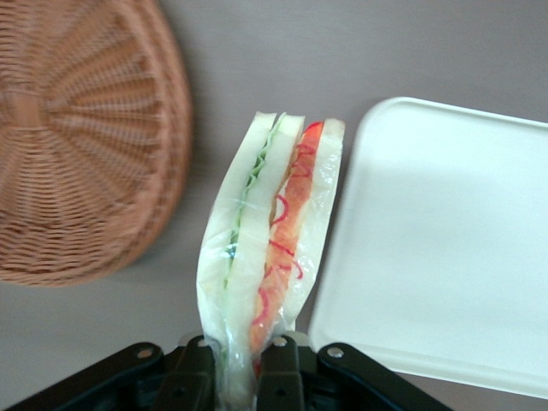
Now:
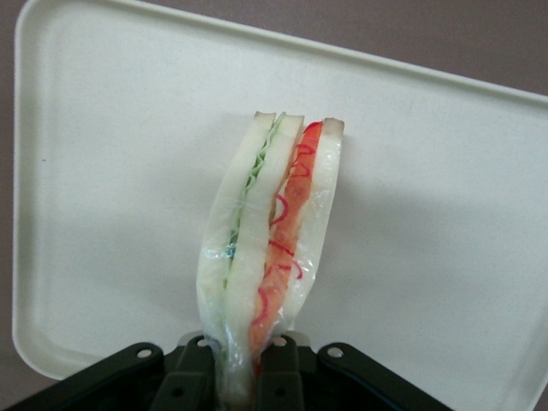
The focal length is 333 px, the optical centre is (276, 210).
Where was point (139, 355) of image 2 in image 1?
on the gripper
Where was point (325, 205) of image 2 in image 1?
moved
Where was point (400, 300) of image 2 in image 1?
out of view
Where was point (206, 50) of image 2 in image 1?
[485, 130]
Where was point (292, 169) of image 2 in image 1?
moved
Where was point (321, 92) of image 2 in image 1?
out of view
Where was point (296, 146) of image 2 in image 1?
moved
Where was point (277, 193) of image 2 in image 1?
moved
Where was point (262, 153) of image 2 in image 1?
moved
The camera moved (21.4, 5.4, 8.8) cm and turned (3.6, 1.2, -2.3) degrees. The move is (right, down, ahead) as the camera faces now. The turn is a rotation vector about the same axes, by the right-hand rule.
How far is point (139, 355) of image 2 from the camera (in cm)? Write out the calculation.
Match in image 1: it moves with the camera, so can't triangulate
Estimated depth ≈ 10.7 cm
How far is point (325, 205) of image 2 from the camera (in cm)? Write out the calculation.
Match in image 1: it moved, so can't triangulate
Estimated depth ≈ 13.4 cm
